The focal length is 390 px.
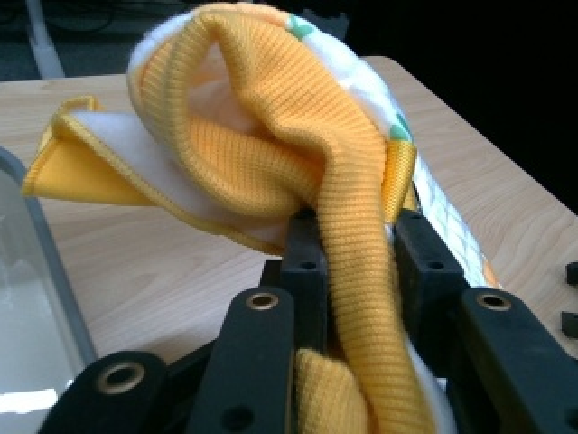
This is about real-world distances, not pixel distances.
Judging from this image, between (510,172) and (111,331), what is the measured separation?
465 millimetres

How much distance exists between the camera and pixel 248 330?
6.5cm

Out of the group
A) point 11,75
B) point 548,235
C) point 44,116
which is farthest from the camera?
point 11,75

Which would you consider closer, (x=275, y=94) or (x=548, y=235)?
(x=275, y=94)

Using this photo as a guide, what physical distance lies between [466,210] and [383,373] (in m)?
0.369

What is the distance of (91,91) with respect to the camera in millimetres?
378

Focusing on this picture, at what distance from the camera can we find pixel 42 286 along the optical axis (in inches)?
9.56

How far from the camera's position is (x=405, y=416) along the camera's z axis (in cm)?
6.9

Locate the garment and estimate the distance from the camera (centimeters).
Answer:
[295,127], 9.1 centimeters

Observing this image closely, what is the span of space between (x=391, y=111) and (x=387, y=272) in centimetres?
4.3

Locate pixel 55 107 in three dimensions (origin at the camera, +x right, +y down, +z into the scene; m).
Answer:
(-0.202, -0.095, 0.354)

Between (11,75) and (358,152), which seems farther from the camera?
(11,75)

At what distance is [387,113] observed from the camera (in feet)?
0.326

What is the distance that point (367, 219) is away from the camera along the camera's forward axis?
0.087m

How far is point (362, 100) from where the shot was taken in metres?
0.100

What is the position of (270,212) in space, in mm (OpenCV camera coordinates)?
(-5, -1, 104)

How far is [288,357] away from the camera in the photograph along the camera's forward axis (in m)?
0.058

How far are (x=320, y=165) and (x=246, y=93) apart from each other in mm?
24
